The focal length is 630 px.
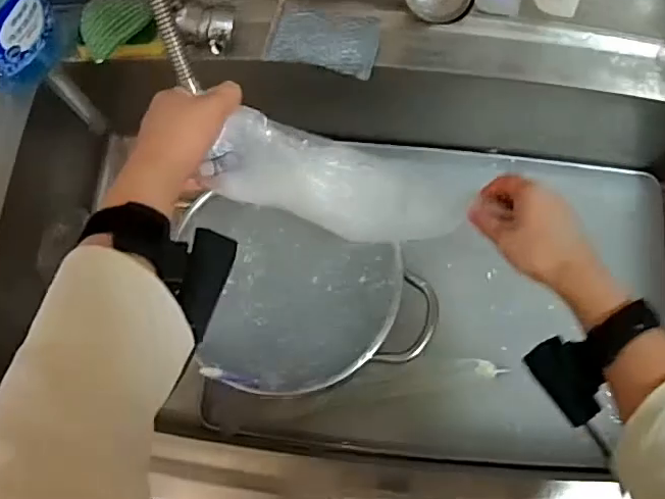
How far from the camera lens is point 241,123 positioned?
470 millimetres

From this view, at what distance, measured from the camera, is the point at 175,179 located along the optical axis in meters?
0.403

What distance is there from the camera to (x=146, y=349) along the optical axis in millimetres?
314

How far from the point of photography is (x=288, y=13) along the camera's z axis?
26.36 inches

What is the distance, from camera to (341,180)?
522 mm

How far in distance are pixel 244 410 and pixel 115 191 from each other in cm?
41.4

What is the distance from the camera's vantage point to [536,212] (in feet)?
1.551

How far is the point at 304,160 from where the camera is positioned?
508 mm

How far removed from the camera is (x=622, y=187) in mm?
759

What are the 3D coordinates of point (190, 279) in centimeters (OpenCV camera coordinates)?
(-8.7, 1.8, 37.8)

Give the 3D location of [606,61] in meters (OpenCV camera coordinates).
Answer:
(0.310, -0.211, 0.636)

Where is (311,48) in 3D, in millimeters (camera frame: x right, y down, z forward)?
(-21, -216, 651)

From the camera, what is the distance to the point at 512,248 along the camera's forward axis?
47.1cm
